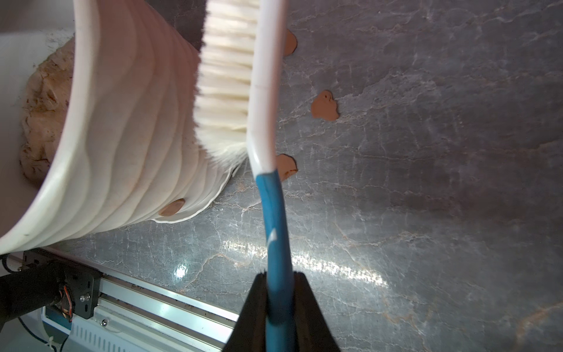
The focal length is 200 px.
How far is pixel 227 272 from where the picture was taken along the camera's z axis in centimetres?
25.6

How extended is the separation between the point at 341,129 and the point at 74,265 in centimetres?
46.8

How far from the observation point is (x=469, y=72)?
0.19 meters

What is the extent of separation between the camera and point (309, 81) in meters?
0.24

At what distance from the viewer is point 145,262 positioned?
29.7 cm

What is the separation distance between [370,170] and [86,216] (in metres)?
0.23

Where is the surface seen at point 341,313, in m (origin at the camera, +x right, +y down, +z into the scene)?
(0.069, 0.142, 0.214)

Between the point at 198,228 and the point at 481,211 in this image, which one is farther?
the point at 198,228

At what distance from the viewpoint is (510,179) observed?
177 mm

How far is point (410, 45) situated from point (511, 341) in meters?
0.27

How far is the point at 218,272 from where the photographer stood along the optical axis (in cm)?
26.0

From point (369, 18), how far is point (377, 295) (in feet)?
0.91

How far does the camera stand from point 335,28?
0.23 meters

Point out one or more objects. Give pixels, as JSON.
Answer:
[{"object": "bristles", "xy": [225, 85]}]

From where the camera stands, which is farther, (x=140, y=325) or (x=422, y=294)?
(x=140, y=325)

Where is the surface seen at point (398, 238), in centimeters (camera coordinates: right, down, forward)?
(12.2, 6.2, 20.1)

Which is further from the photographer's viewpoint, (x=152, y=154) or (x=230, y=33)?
(x=152, y=154)

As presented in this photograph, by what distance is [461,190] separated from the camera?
0.615 ft
